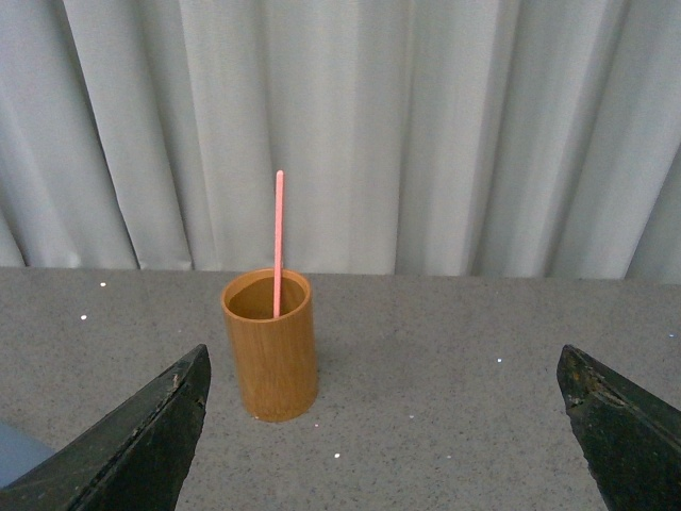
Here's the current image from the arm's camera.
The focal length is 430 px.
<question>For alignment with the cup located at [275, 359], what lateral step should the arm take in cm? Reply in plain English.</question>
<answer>6.6 cm to the left.</answer>
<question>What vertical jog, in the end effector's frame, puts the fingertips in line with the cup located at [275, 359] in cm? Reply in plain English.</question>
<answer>Target offset 19.2 cm down.</answer>
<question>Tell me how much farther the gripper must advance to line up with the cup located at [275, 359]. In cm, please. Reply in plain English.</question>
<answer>Roughly 20.3 cm ahead of the tips.</answer>
